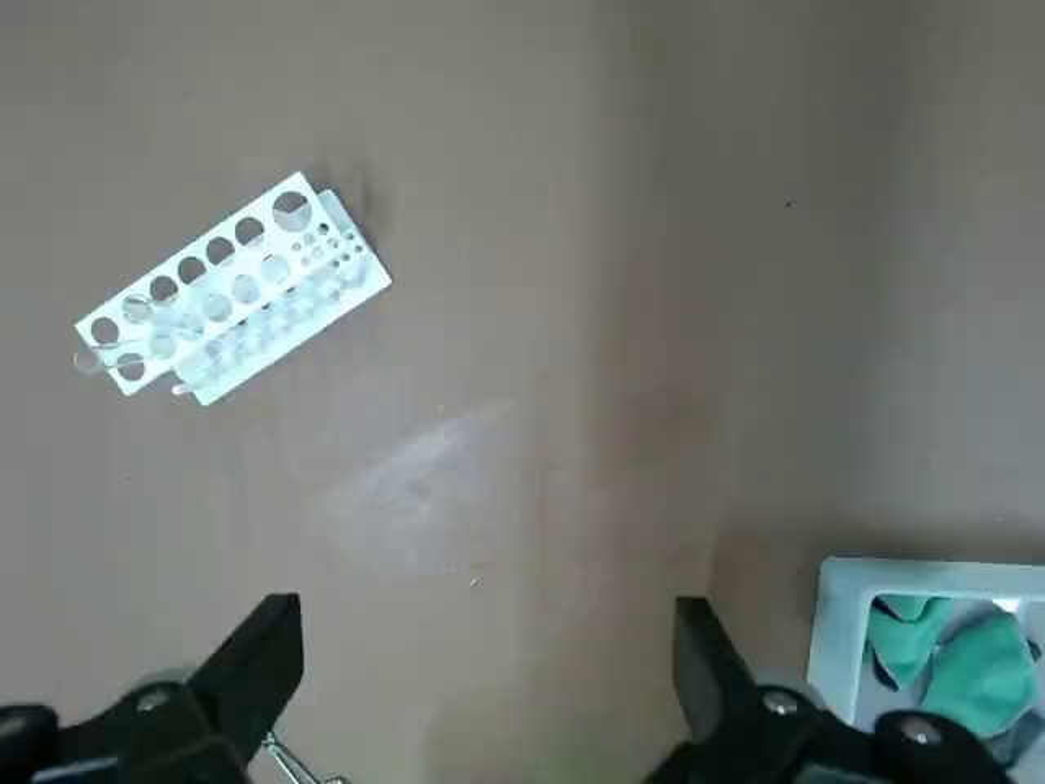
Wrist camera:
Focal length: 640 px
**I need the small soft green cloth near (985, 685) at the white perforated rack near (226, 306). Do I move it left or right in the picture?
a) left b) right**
a)

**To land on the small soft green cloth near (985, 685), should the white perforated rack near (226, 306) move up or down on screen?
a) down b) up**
a)

